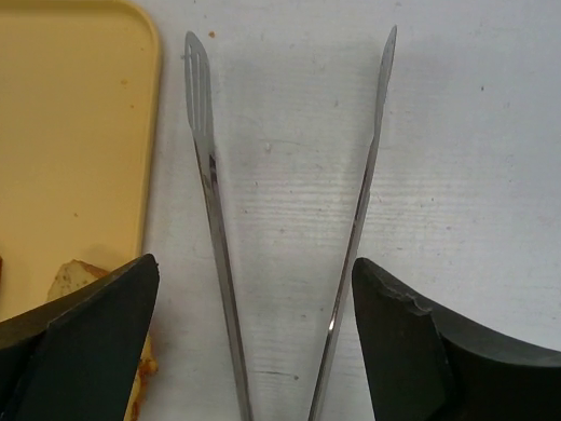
estimated depth of pixel x=40, y=180: 0.259 metres
depth to pixel x=304, y=75: 0.252 metres
range to pixel x=549, y=125: 0.236 metres
pixel x=202, y=202 depth estimate: 0.251 metres
